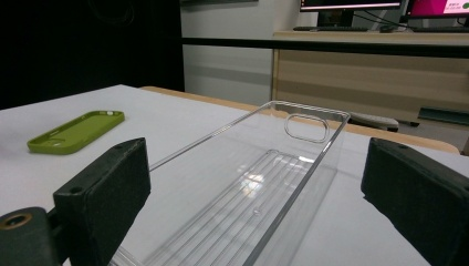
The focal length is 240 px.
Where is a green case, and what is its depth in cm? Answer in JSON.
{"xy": [62, 141], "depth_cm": 37.4}
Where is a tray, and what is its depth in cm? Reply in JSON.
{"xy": [241, 185], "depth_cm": 27.0}
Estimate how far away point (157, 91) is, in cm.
73.5
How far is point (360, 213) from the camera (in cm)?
23.0
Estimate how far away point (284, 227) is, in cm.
13.5
